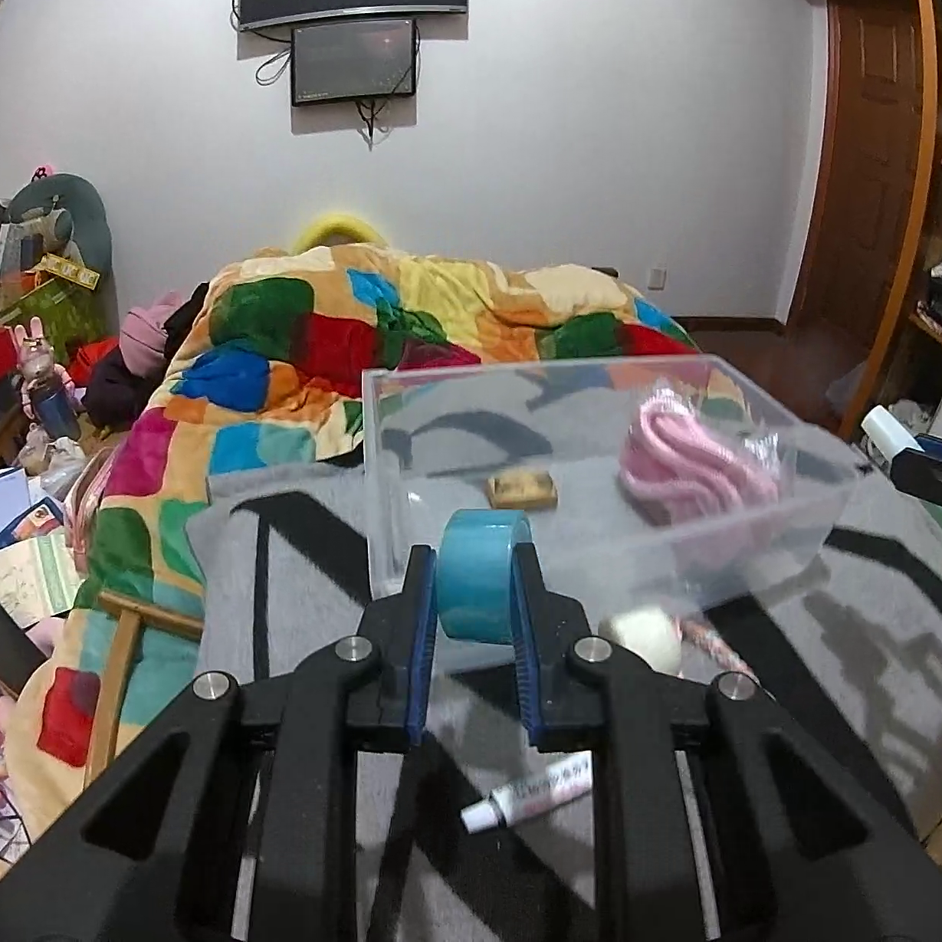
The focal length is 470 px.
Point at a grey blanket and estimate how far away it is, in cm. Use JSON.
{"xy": [859, 636], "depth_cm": 18.6}
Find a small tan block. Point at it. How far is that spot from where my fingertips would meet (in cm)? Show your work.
Where the fingertips would meet: at (474, 564), depth ≈ 13.1 cm
Small tan block: at (523, 488), depth ≈ 28.2 cm
Ahead = object depth − fingertip depth = 28.2 − 13.1 = 15.1 cm
Right of the fingertips ≈ 2.9 cm
Down from the fingertips ≈ -0.7 cm
Distance = √(ahead² + right² + down²) = √(15.1² + 2.9² + (-0.7)²) = 15.4 cm
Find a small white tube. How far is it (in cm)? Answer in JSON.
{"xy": [526, 793], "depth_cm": 13.6}
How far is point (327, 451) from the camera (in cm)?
54.0
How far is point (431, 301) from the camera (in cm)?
79.7
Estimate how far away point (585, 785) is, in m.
0.14
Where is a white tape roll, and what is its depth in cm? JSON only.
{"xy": [644, 636], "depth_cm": 16.7}
